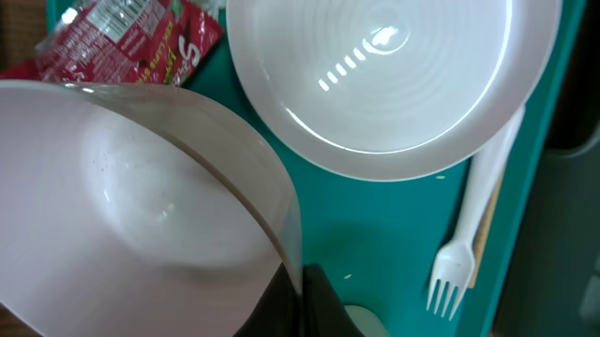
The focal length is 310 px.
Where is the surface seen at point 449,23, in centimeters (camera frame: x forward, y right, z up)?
(18.5, 9.1, 8.9)

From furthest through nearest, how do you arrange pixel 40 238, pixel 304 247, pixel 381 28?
pixel 304 247, pixel 381 28, pixel 40 238

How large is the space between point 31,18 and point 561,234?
35.5 centimetres

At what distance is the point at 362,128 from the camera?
19.7 cm

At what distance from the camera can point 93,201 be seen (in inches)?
4.78

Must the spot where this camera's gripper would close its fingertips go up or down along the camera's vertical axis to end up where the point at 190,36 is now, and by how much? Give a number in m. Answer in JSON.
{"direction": "up", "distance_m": 0.100}

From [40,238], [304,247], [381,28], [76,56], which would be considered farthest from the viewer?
[304,247]

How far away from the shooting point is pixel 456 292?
0.23 m

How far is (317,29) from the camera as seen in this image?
0.599 ft

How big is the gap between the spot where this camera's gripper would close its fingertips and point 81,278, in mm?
88

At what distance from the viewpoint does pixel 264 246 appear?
0.13 meters

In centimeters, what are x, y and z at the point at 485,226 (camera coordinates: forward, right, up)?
(21.4, 13.0, -4.0)

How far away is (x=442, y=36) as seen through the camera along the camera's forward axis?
0.614 feet

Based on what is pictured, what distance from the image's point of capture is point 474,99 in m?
0.20

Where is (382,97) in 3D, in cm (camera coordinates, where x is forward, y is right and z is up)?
(19.4, 5.2, 4.6)

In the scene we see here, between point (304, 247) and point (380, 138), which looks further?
point (304, 247)

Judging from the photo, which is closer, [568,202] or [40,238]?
[40,238]

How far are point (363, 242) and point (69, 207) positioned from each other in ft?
0.57

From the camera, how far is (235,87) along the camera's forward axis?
7.44 inches

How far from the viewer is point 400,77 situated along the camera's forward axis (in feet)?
0.63

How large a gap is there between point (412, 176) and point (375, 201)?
37 mm

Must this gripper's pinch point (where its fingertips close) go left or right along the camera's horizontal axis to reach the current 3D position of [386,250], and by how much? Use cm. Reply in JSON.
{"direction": "right", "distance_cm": 6.4}

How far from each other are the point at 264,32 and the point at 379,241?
159 millimetres

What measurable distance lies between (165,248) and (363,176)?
0.11 metres

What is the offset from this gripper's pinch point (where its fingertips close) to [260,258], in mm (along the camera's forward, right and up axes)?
(34, -16, -4)

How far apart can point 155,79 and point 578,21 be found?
24.5 cm
